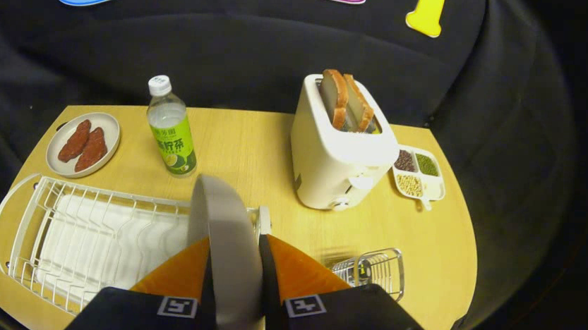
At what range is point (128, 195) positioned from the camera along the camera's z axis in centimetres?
25.6

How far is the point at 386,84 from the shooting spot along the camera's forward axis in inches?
24.93

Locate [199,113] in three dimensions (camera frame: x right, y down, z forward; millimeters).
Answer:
(-220, -139, 500)

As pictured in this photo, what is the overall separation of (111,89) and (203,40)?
0.955 ft

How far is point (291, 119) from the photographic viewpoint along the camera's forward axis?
574mm

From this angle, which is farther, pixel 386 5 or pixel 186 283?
pixel 386 5

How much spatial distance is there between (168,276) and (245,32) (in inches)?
19.64

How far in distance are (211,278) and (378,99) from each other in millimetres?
731

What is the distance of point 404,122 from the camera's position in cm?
81.5

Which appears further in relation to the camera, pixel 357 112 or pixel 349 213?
pixel 349 213

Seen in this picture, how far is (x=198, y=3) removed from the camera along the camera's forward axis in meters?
0.314

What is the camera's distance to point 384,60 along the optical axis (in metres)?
0.549

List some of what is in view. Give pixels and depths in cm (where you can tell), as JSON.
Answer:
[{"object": "basket", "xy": [374, 271]}, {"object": "dish rack", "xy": [80, 237], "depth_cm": 23.4}, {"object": "plate", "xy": [229, 251]}]

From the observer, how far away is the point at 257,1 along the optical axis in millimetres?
345

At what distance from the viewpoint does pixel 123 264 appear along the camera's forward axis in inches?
9.51

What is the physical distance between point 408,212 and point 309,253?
9.72 inches

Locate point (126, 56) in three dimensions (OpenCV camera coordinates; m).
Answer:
(-0.364, -0.281, 0.363)

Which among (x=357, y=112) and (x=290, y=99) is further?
(x=290, y=99)
